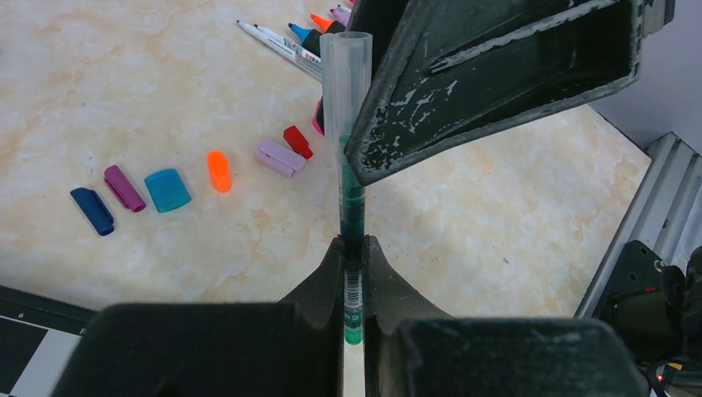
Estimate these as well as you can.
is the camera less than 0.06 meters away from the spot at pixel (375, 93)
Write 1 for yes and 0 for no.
0
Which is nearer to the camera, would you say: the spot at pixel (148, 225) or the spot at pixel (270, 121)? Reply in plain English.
Between the spot at pixel (270, 121) and the spot at pixel (148, 225), the nearer to the camera turns out to be the spot at pixel (148, 225).
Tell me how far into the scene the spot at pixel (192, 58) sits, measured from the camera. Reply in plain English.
The distance between the lens and the spot at pixel (192, 58) is 0.356 meters.
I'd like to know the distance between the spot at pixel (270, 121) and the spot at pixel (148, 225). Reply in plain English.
Measured point to point, the spot at pixel (270, 121) and the spot at pixel (148, 225) are 0.143 meters apart.
